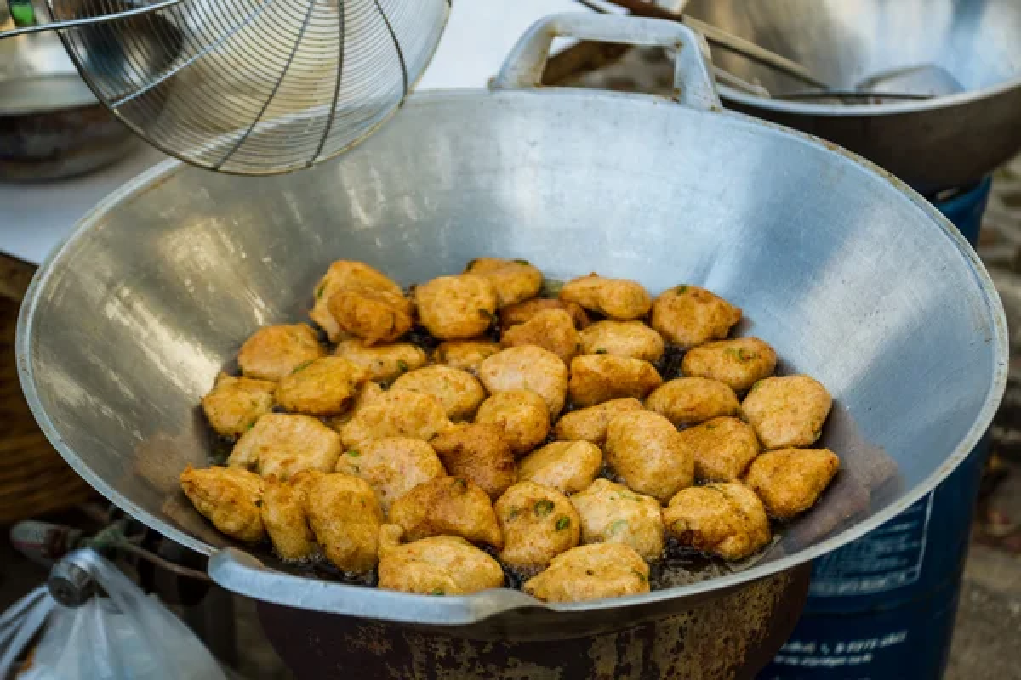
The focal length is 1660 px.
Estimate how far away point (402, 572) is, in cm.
88.3
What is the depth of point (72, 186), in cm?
128.6
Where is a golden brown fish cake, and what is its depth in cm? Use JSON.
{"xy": [434, 565], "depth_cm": 88.9}
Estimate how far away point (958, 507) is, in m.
1.257
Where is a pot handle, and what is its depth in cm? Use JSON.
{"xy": [358, 595], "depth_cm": 74.3}
